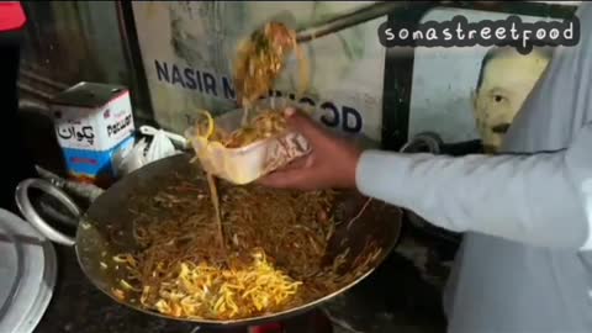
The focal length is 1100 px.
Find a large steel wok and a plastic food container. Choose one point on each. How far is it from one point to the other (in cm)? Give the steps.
Large steel wok: pixel (160, 176), depth: about 186.7 cm
Plastic food container: pixel (250, 153), depth: about 156.6 cm
Gap in the image plane: about 17.0 cm
Depth gap = 186.7 - 156.6 = 30.1 cm
Distance = sqrt(gap in the image plane^2 + depth gap^2) = sqrt(17.0^2 + 30.1^2) = 34.6 cm
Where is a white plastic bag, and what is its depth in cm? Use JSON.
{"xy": [152, 152], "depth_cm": 208.6}
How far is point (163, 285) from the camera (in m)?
1.661
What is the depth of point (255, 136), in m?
1.590
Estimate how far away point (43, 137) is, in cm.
233.8
